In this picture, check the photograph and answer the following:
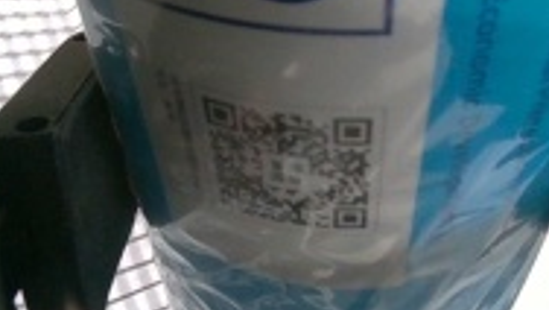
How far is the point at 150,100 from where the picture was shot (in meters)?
0.071

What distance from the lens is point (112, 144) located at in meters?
0.093

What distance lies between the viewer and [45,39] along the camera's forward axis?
1.199 feet

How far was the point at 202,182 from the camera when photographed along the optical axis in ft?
0.247

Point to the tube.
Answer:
(369,68)

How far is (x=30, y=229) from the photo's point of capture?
82 millimetres

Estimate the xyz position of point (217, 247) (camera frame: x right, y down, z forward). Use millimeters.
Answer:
(-7, 12, 82)

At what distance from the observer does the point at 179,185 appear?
7.8cm

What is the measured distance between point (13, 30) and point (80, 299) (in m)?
0.308

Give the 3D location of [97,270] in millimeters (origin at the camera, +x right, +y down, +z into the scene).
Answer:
(-24, 16, 89)

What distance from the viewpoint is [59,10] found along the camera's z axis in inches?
14.97

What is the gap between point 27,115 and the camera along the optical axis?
80 mm
